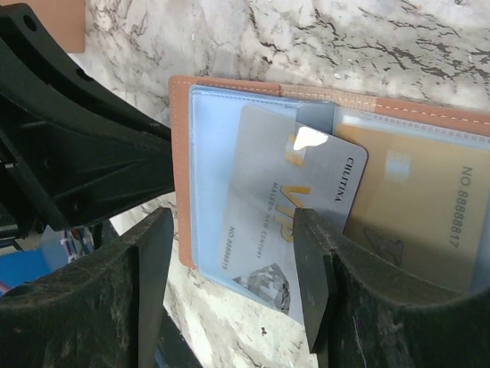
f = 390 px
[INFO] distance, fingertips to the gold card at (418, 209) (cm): 6.6
